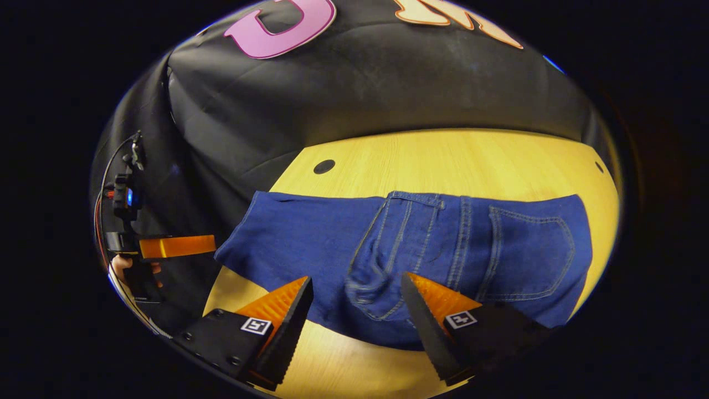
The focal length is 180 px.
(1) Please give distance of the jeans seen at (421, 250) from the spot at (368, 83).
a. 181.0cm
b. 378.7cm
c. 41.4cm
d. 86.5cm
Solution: c.
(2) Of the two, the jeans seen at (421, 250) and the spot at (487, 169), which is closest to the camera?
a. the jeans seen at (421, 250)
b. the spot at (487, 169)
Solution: a.
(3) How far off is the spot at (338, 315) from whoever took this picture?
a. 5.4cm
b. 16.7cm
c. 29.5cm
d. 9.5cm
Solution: b.
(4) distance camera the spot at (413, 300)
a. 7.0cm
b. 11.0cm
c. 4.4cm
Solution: b.
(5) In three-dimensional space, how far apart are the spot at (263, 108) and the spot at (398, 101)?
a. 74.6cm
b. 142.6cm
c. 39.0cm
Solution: c.
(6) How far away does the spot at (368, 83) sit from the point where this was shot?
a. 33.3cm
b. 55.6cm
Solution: a.
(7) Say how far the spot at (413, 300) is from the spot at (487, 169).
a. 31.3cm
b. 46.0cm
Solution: a.
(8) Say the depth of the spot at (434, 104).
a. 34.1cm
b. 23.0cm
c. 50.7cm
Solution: a.
